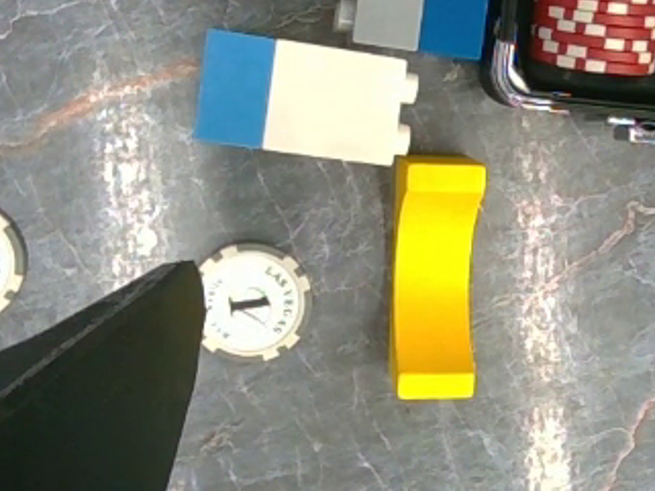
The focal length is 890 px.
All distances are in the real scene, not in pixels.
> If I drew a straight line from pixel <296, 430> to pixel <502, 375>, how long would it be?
3 inches
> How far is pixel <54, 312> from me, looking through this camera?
12 inches
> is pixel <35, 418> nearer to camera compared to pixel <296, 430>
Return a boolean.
True
